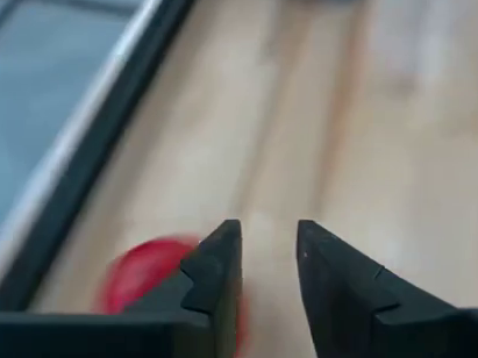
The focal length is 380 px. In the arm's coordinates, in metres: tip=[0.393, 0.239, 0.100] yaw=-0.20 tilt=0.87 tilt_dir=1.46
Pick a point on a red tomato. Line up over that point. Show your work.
Red tomato: pixel (147, 264)
Spot straight below the gripper: (279, 307)
Error right in the picture ≈ -0.056 m
Error up in the picture ≈ 0.009 m
Picture right, in the arm's axes = (cos(yaw), sin(yaw)) = (cos(-0.20), sin(-0.20)) = (0.980, -0.199)
Picture up, in the arm's axes = (-sin(yaw), cos(yaw)) = (0.199, 0.980)
Move = error right × picture right + error up × picture up = -0.056 × (0.980, -0.199) + 0.009 × (0.199, 0.980) = (-0.053, 0.020) m
Goal = tip + move = (0.393, 0.239) + (-0.053, 0.020) = (0.340, 0.259) m
Length of the move = √((-0.053)² + 0.020²) = 0.057 m
Lined up before moving (within 0.02 m)? 0.057 ≥ 0.02, so no
